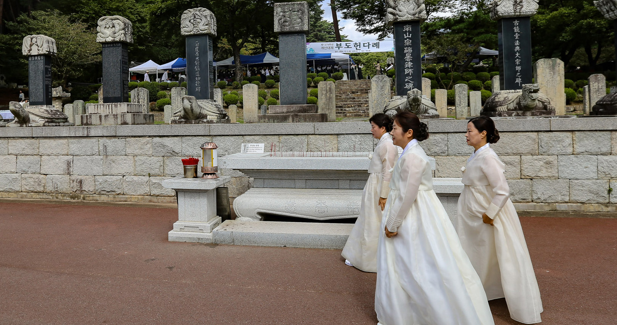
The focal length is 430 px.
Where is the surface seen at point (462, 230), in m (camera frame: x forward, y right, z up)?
(3.58, 1.27, -0.56)

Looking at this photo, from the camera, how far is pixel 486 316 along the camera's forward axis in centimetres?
282

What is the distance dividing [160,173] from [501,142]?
617 cm

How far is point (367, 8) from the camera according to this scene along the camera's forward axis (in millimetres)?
32480

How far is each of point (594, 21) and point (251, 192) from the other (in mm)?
20978

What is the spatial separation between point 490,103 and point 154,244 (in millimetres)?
6456

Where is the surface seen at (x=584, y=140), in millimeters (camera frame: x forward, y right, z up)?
(6998, 4432, 358)

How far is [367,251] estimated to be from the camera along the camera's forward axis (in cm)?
430

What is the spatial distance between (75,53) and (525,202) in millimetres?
28242

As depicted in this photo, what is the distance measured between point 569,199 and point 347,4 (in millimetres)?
30139

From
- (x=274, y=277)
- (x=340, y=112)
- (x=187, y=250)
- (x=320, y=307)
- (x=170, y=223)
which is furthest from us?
(x=340, y=112)

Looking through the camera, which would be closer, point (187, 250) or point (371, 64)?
point (187, 250)

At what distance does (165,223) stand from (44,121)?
507cm

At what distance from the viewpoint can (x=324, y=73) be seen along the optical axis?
3057 centimetres

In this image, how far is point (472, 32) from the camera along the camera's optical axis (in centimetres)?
2737

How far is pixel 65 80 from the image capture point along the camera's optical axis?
28.8 metres

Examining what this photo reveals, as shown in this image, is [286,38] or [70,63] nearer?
[286,38]

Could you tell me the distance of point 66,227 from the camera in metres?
6.42

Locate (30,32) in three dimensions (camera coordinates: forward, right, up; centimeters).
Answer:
(2704, -1763, 821)

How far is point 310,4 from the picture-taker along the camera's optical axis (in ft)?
113

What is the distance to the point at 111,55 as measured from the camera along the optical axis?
9.89 metres

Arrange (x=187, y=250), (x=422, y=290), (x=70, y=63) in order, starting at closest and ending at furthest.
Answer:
1. (x=422, y=290)
2. (x=187, y=250)
3. (x=70, y=63)

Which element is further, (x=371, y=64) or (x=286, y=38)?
(x=371, y=64)
